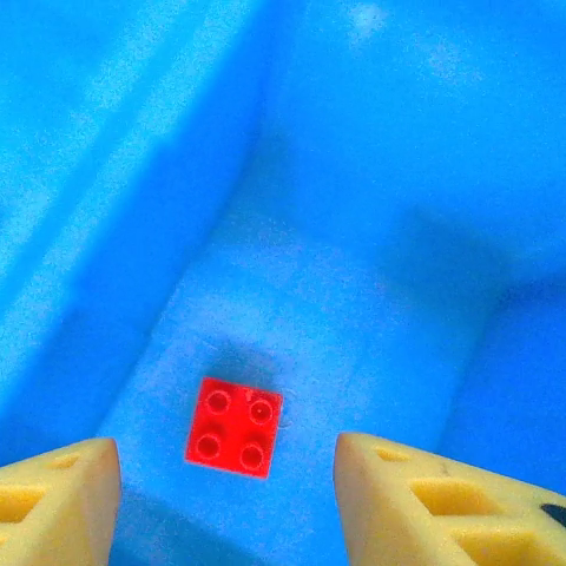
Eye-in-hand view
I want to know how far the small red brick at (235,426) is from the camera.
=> 17.3 cm or so.
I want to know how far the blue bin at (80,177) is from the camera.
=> 9.2 cm or so.
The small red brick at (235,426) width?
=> Approximately 3.2 cm.
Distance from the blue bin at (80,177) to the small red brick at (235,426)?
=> I'd say 11.5 cm.
